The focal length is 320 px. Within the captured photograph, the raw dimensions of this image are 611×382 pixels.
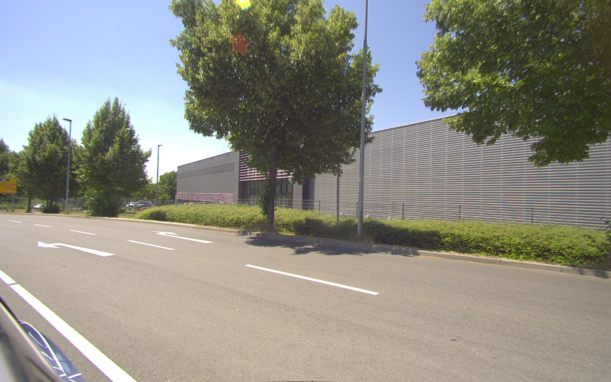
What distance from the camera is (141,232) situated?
13.3 metres

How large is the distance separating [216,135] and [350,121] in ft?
22.8

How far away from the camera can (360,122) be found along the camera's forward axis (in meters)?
10.2

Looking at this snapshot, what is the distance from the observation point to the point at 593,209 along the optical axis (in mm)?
16320

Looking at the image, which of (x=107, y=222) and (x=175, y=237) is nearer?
(x=175, y=237)

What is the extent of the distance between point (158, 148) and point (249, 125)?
2355cm

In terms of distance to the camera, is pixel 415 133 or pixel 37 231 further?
pixel 415 133

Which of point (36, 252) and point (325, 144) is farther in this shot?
point (325, 144)

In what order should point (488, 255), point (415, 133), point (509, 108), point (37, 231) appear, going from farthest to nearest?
point (415, 133), point (37, 231), point (488, 255), point (509, 108)

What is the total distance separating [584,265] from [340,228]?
839cm

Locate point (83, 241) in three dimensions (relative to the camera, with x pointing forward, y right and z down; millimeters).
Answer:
(10771, -7362, 1705)

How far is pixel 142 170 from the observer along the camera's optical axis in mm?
24256

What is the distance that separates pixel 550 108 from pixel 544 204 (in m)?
13.8

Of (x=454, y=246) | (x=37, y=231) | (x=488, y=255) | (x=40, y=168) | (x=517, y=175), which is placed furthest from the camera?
(x=40, y=168)

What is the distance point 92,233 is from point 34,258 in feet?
19.1

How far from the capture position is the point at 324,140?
11.1 meters

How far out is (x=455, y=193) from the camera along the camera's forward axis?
2245cm

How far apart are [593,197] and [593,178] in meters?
0.96

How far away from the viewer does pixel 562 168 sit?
1745 cm

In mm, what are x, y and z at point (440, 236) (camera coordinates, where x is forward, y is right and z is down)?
(11727, 5147, 1694)

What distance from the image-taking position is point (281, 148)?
42.1ft

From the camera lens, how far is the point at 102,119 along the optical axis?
24.2 metres

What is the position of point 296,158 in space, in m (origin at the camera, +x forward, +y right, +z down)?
(13.65, -0.18, -1.33)
